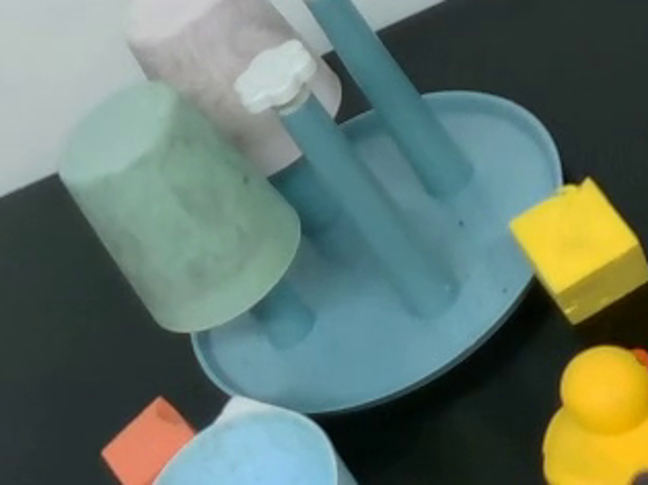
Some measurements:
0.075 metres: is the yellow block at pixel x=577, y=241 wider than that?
Nope.
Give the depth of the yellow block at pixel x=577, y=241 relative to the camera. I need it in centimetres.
40.2 centimetres.
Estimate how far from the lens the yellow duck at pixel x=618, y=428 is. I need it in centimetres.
35.5 centimetres.
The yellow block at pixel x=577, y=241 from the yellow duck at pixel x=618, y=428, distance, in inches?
2.8 inches.
